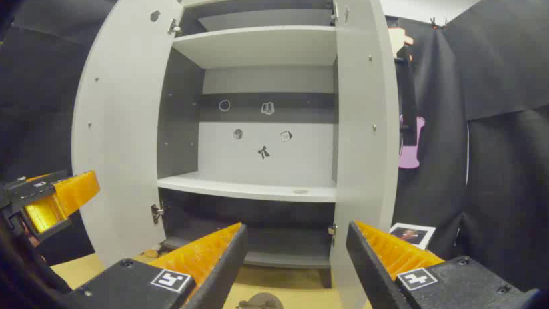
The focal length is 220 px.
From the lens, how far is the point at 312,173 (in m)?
0.719

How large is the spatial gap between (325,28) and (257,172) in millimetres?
562

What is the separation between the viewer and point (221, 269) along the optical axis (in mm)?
95

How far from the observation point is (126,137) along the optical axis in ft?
1.273

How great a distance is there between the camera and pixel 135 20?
1.022 ft

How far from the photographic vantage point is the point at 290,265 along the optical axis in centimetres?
43.4

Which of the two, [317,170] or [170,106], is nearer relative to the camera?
[170,106]

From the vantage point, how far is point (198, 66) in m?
0.691

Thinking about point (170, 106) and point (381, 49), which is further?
point (170, 106)

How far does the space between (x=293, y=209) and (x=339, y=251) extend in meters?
0.352

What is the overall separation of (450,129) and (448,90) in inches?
9.32

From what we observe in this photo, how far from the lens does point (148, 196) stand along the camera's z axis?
0.465m

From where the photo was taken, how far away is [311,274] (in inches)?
20.89

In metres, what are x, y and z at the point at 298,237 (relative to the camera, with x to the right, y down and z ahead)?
(0.066, 0.279, 0.583)

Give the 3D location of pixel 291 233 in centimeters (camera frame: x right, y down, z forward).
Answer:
(4.7, 27.5, 61.4)

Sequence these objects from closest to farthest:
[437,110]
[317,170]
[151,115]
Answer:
[151,115], [317,170], [437,110]

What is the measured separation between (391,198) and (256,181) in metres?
0.596

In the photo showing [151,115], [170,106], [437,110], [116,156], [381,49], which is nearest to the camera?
[381,49]

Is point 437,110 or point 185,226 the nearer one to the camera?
point 185,226

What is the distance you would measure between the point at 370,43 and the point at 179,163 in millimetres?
628

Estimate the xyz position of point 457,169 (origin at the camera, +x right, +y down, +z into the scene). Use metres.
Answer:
(0.934, 0.111, 0.800)

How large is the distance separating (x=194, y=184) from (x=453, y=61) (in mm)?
1382

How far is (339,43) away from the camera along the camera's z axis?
416mm
